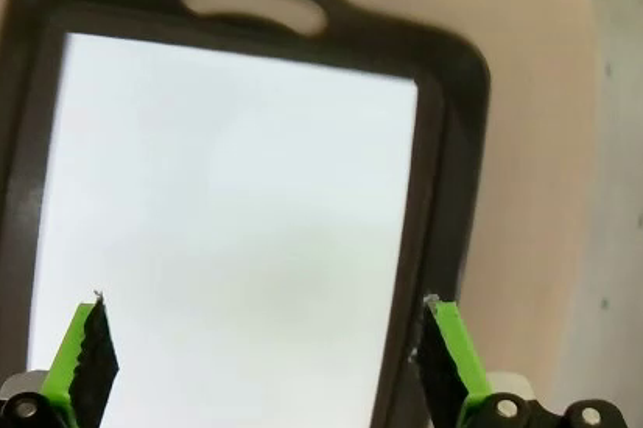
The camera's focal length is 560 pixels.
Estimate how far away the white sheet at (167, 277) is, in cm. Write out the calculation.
Physical span ≈ 20.7 cm
Edge pixels: (37, 260), (388, 306)
Span in the image = sqrt((388 - 37)^2 + (306 - 260)^2) = 354 px
Depth = focal length * physical span / span in the image = 560 * 20.7 / 354 = 32.7 cm
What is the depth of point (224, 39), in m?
0.321
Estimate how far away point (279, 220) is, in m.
0.317
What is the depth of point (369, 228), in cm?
31.9
